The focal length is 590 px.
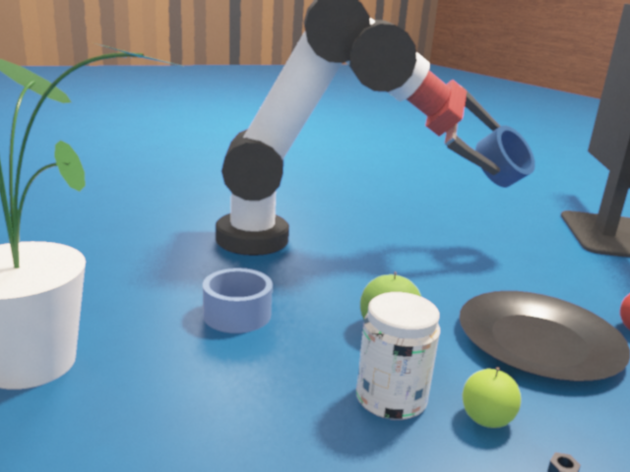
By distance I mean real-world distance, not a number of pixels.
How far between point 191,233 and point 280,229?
167mm

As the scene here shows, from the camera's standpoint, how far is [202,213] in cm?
115.0

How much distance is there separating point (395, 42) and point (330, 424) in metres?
0.54

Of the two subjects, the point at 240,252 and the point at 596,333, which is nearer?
the point at 596,333

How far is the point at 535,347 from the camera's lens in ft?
2.54

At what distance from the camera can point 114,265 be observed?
0.93 meters

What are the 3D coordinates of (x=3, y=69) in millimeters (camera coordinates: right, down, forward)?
(-341, -183, 659)

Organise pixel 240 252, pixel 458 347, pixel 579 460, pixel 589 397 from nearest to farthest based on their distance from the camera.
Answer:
pixel 579 460
pixel 589 397
pixel 458 347
pixel 240 252

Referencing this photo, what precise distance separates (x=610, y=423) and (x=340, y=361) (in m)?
0.32

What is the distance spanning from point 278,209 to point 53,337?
2.030 feet

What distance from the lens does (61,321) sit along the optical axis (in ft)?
2.08

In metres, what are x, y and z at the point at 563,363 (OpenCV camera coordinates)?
(0.319, 0.163, 0.743)

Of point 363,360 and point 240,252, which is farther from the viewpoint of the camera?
point 240,252

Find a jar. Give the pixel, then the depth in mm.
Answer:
(398, 355), 594 mm

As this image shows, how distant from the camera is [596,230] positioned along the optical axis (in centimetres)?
118.1

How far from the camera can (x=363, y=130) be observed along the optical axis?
6.331 ft

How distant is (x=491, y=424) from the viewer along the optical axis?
1.998 ft

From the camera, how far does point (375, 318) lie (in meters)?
0.60
